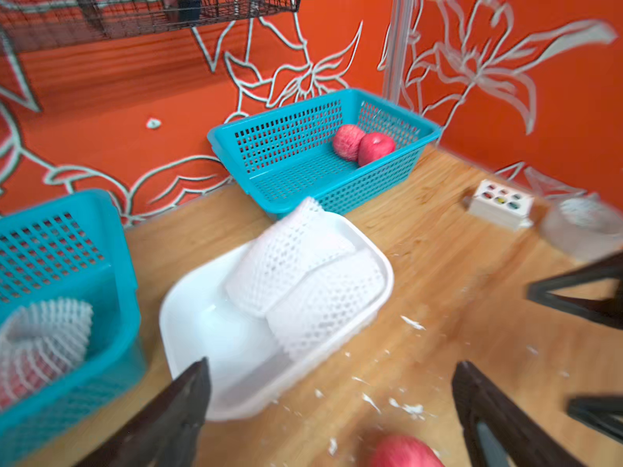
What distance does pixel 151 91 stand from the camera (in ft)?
1.372

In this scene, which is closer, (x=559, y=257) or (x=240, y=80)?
(x=559, y=257)

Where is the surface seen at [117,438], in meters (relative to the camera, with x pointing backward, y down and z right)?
(-0.067, 0.045, -0.046)

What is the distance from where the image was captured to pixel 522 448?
2.33 inches

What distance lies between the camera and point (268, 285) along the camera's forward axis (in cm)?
30.5

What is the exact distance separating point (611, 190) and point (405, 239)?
40.7 cm

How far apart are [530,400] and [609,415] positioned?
0.150m

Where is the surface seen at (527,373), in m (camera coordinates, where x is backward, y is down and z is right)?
(-0.278, 0.147, 0.243)

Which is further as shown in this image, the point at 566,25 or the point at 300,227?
the point at 566,25

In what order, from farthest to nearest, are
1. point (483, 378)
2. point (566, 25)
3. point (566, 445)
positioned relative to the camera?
point (566, 25)
point (566, 445)
point (483, 378)

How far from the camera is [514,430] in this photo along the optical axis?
62 millimetres

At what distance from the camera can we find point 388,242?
1.377 feet

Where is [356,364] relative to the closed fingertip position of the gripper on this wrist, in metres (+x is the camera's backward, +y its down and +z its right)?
(-0.205, 0.093, 0.045)

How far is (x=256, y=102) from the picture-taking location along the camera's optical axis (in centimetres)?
52.5

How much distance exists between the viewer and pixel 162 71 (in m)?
0.411

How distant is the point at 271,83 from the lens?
525 mm

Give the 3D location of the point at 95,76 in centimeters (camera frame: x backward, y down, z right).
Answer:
(-37.3, -20.0, -29.1)

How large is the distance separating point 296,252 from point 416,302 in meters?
0.175

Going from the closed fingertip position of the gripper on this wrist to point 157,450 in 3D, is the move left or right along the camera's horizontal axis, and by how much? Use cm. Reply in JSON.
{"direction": "left", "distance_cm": 5.0}

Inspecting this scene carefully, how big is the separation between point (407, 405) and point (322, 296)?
13.8cm

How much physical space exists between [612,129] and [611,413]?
515 mm

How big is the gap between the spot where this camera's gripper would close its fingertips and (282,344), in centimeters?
19.0

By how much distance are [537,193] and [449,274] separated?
14.60 inches

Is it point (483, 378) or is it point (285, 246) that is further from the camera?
point (285, 246)

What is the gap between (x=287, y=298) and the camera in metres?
0.295

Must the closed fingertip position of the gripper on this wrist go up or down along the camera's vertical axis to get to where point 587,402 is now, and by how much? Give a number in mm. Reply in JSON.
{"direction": "down", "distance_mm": 45}

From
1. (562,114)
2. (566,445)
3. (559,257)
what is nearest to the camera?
(566,445)
